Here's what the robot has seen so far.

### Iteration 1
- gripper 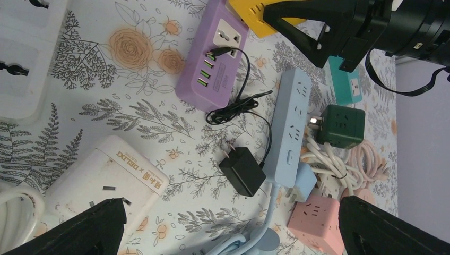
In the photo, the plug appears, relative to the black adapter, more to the right.

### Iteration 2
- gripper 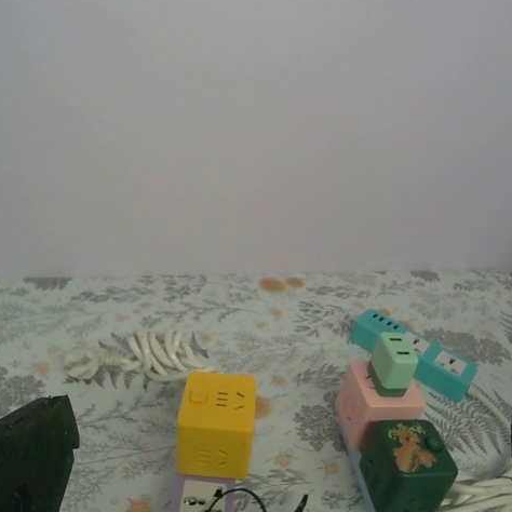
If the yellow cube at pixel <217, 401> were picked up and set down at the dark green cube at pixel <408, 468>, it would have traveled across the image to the right.

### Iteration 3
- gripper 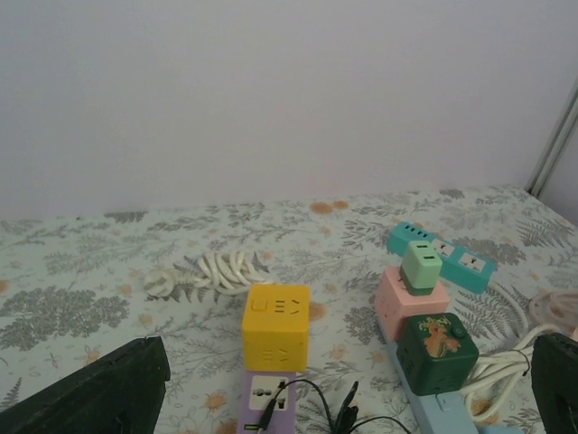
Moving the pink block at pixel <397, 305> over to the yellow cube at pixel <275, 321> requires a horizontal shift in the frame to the left.
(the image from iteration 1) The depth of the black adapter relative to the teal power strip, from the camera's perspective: closer.
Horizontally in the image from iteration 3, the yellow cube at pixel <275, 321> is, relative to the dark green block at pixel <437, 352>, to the left.
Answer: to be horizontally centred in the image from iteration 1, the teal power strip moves left.
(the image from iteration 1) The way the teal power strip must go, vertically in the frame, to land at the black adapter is down.
